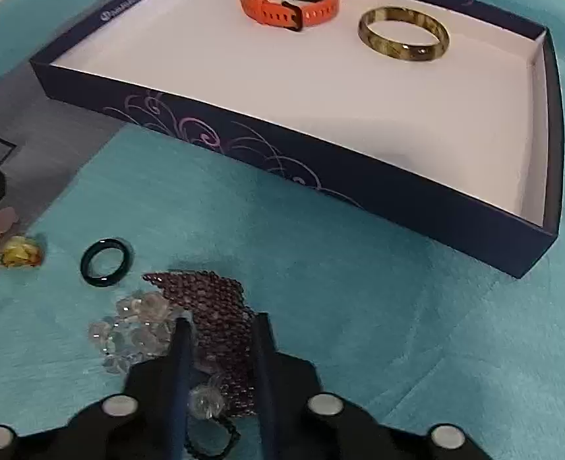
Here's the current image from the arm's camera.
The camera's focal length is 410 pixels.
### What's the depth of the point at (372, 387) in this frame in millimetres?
125

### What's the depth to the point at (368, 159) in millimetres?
142

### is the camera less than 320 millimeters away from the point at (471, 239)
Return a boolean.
True

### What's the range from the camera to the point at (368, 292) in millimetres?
146

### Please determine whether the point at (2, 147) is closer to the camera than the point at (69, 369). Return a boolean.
False

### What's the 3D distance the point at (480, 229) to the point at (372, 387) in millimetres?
68

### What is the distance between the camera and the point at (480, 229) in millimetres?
137

